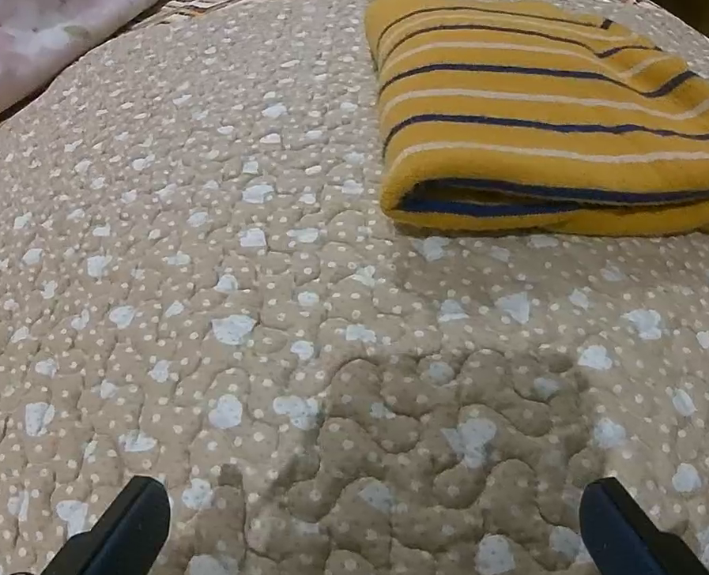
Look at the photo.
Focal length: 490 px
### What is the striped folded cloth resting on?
The striped folded cloth is on the quilted bed cover.

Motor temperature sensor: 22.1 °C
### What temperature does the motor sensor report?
The motor sensor reports 22.1 °C.

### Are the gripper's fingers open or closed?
Open, with a wide gap.

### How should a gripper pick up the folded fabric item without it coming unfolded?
Grip all the layers together and lift slowly.

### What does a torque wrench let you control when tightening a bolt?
A torque wrench lets you control how much turning force is applied to the bolt.

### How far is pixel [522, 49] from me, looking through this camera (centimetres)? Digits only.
24.7

